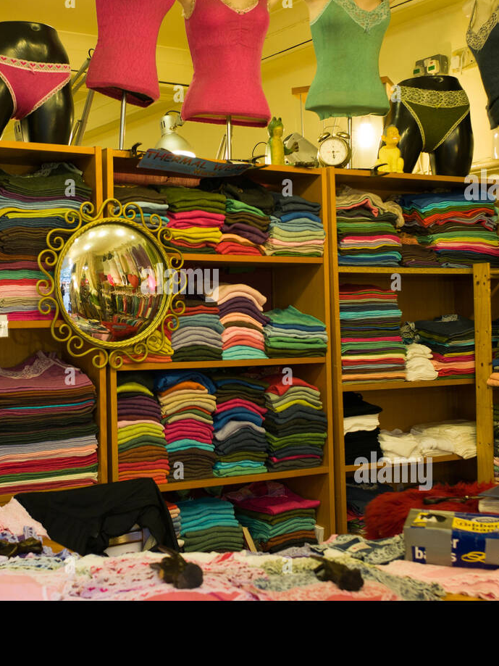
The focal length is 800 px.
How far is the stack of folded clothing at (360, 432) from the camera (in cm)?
338.5
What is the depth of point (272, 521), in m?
3.223
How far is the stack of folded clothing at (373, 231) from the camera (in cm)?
339.5
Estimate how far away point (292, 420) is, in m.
3.209
